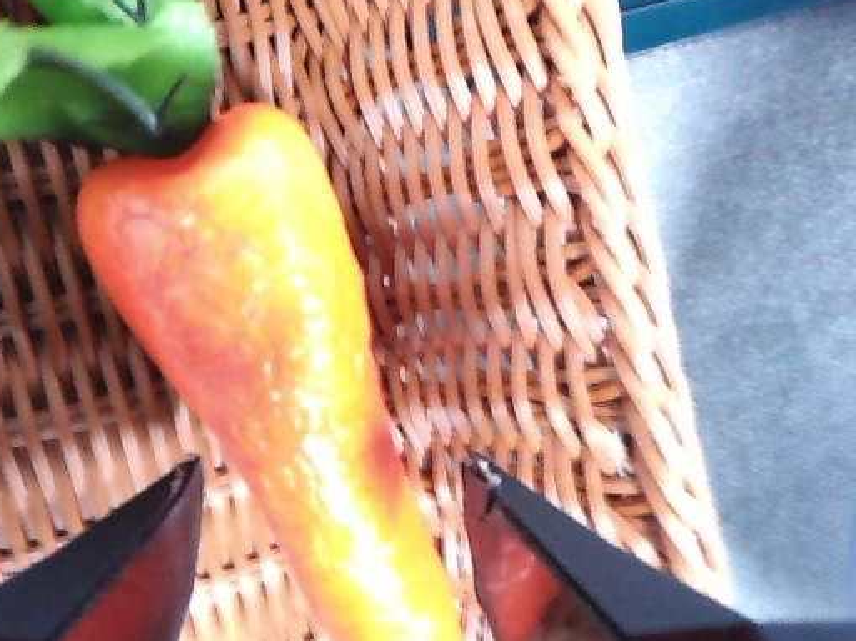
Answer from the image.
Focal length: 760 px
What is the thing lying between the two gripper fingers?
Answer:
a toy carrot
does the gripper's pointing line pass within 3.8 cm of the carrot at pixel (264, 378)
Answer:
yes
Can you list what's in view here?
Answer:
A shiny orange carrot with green leaves, a woven wicker basket, two dark gripper fingers and a grey surface.
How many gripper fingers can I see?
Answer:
There are two gripper fingers.
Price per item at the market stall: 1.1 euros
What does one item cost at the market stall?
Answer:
1.1 euros
